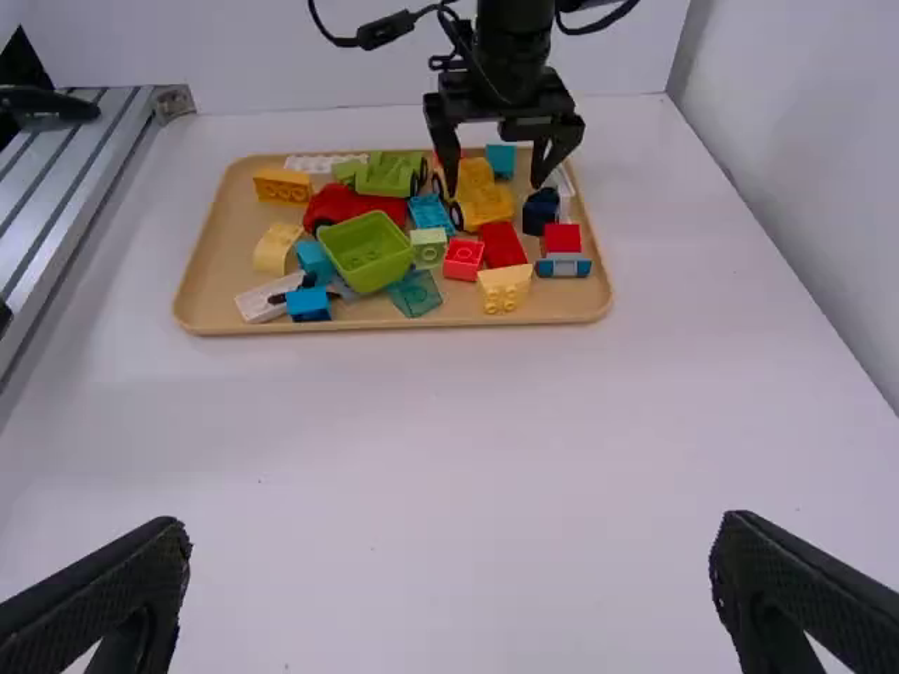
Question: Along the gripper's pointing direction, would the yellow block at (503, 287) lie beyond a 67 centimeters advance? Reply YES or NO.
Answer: NO.

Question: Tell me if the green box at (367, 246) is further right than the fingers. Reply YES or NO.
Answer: NO.

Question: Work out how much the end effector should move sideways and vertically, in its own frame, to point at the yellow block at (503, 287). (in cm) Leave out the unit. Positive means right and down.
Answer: [4.1, 8.4]

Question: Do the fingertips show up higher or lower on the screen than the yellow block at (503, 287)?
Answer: Lower.

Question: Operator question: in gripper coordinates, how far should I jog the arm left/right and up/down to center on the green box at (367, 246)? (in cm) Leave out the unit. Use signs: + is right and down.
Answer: [-7.8, 6.5]

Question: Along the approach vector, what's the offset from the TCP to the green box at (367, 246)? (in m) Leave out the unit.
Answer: 0.412

